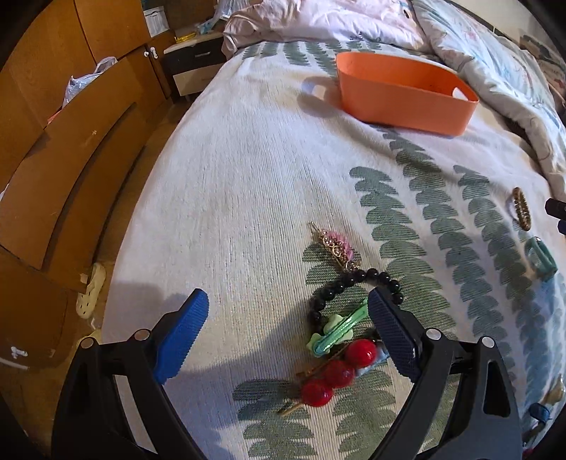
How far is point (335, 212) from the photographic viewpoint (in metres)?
0.18

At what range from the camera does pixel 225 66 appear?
1.484ft

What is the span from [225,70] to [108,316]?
1.832ft

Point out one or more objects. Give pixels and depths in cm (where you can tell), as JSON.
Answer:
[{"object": "black bead bracelet", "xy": [331, 293]}, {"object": "green hair clip", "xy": [334, 331], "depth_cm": 12.3}]

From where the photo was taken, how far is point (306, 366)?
0.12 m

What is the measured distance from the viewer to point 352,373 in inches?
4.13

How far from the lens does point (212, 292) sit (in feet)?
0.48

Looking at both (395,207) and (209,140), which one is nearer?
(395,207)

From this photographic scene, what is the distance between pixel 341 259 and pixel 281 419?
121 millimetres

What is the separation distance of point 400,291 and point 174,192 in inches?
8.94

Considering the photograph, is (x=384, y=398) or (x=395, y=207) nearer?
(x=384, y=398)

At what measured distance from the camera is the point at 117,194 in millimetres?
799

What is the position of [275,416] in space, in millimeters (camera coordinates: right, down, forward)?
(-5, 119, 103)

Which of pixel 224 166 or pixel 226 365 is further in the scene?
pixel 224 166

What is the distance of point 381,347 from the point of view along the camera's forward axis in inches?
4.67

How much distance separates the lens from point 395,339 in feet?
0.24

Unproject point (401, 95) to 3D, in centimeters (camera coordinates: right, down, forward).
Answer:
(13.2, -15.3, 18.5)

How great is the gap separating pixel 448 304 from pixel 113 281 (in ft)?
1.02
